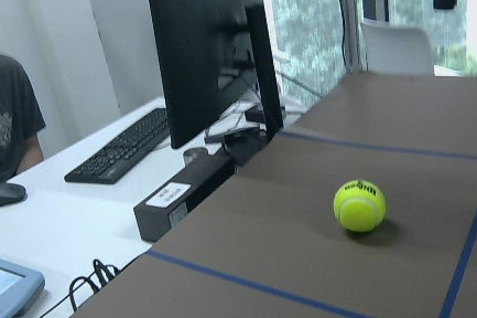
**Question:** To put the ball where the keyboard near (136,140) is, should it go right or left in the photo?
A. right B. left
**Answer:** B.

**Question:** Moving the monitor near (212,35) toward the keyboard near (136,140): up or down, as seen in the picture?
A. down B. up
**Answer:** A.

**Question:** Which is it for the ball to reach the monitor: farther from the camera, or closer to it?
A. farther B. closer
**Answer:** A.

